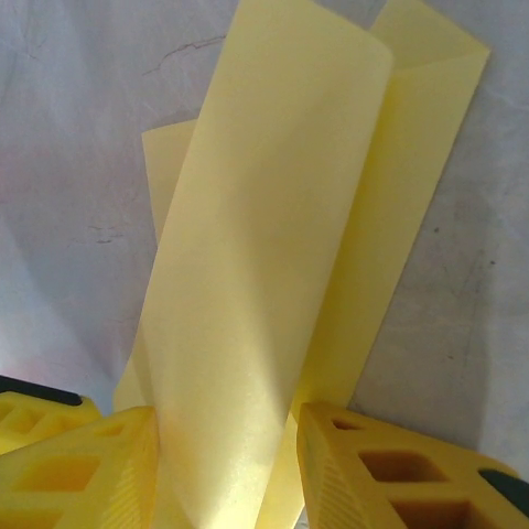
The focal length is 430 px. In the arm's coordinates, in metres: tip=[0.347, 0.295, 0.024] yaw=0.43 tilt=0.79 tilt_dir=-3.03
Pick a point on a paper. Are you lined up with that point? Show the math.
Paper: at (438, 72)
Spot straight below the gripper: (227, 429)
Gap right in the picture ≈ 0.034 m
Gap up in the picture ≈ 0.067 m
Picture right, in the arm's axes = (cos(yaw), sin(yaw)) = (cos(0.43), sin(0.43)) = (0.909, 0.417)
Picture up, in the arm's axes = (-sin(yaw), cos(yaw)) = (-0.417, 0.909)
Move = gap right × picture right + gap up × picture up = 0.034 × (0.909, 0.417) + 0.067 × (-0.417, 0.909) = (0.003, 0.075) m
Goal = tip + move = (0.347, 0.295) + (0.003, 0.075) = (0.350, 0.370) m
Distance to move = √(0.003² + 0.075²) = 0.075 m
Lined up (within 0.02 m)? 0.075 ≥ 0.02, so no
